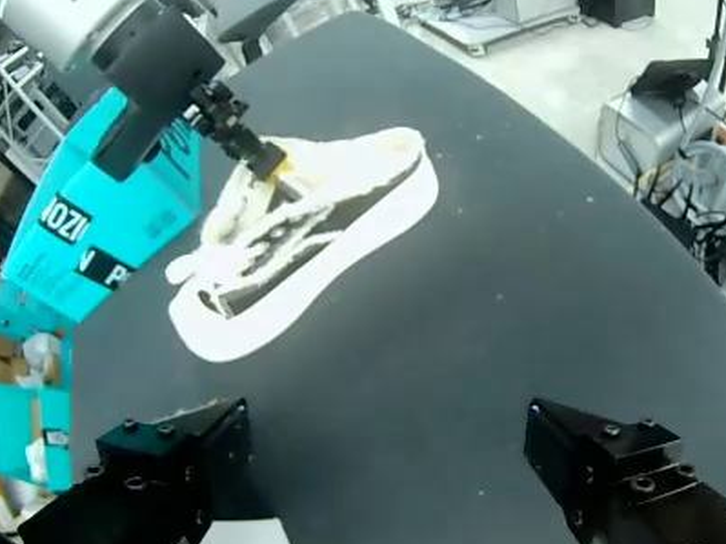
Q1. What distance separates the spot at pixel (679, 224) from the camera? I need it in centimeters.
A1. Approx. 76.4 cm

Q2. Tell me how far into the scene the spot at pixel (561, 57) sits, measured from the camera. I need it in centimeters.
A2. Approx. 145.1 cm

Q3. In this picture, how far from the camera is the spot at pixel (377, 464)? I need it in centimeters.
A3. Approx. 23.0 cm

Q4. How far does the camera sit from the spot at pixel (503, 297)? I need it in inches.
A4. Approx. 10.1 in

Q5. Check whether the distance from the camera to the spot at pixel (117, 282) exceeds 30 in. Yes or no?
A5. No

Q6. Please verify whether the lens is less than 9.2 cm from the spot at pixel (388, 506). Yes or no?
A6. No

